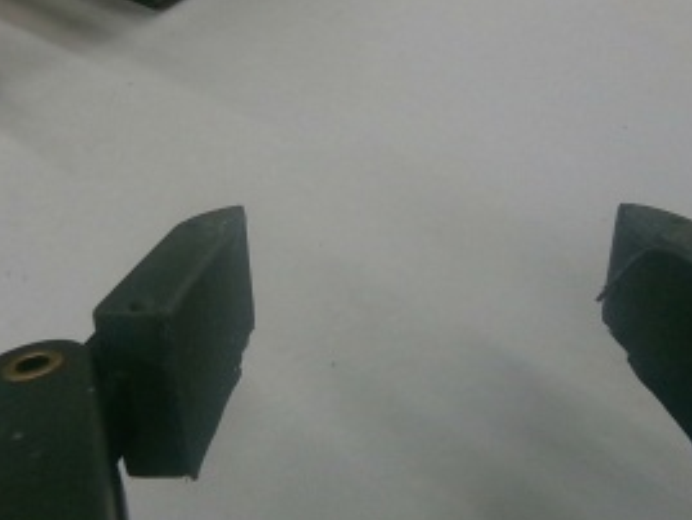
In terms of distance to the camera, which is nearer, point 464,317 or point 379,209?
point 464,317

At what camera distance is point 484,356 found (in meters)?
0.128

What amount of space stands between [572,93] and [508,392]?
0.112 m

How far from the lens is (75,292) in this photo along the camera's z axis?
147mm

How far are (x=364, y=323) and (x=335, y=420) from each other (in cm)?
2.5

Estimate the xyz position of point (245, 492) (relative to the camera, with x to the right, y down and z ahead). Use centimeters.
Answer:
(-2.0, 4.6, 11.4)

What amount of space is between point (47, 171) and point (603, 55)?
0.190 m

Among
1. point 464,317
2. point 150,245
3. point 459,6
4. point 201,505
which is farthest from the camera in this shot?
point 459,6

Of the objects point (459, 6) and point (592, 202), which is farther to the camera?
point (459, 6)

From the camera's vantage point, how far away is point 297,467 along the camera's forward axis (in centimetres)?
11.7

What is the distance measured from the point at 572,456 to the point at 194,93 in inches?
6.31

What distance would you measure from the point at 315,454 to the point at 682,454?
0.251 ft

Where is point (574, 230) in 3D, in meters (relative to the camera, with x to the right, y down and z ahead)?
(0.063, -0.008, 0.148)

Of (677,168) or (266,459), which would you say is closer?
(266,459)

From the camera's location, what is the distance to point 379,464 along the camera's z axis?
0.379 feet

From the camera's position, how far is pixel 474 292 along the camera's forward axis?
0.455 feet

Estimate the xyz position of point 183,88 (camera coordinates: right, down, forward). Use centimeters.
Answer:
(-5.5, -5.9, 19.6)

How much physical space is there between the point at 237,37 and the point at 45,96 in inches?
2.75

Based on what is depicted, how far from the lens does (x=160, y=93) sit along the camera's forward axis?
0.195 m

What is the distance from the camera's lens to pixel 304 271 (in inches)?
5.76

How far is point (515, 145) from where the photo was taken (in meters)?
0.169

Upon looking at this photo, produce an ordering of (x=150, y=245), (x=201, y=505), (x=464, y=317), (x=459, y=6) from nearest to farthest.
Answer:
(x=201, y=505) → (x=464, y=317) → (x=150, y=245) → (x=459, y=6)

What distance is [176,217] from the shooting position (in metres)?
0.160
